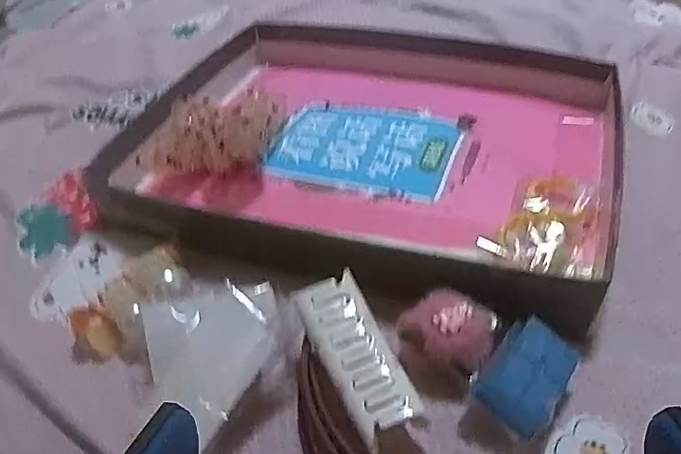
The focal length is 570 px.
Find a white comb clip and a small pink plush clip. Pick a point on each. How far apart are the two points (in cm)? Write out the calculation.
White comb clip: at (367, 374), depth ≈ 21.5 cm
Small pink plush clip: at (449, 332), depth ≈ 23.3 cm
Gap across the image ≈ 3.5 cm
Depth gap = 23.3 - 21.5 = 1.8 cm
Straight-line distance = √(gap across the image² + depth gap²) = √(3.5² + 1.8²) = 3.9 cm
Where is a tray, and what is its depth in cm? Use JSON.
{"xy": [413, 143], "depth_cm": 36.9}
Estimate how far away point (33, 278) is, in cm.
28.6
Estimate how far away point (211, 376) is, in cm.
22.0
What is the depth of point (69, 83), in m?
0.455
